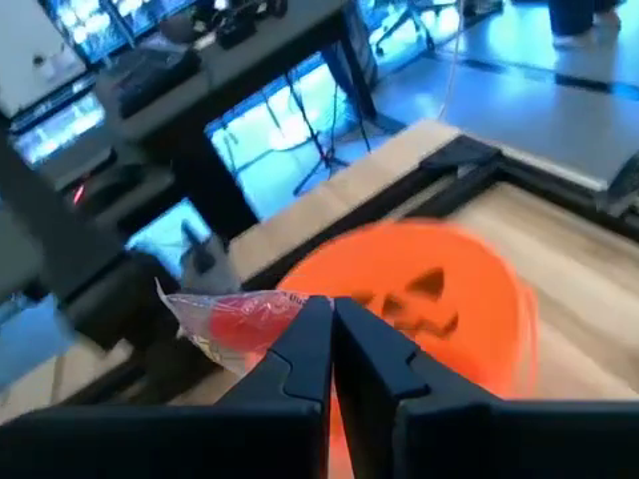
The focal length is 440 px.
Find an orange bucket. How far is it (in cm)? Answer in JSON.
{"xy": [446, 300], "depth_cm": 29.4}
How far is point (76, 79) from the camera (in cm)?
261.5
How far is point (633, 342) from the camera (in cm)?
27.5
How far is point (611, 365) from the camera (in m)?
0.272
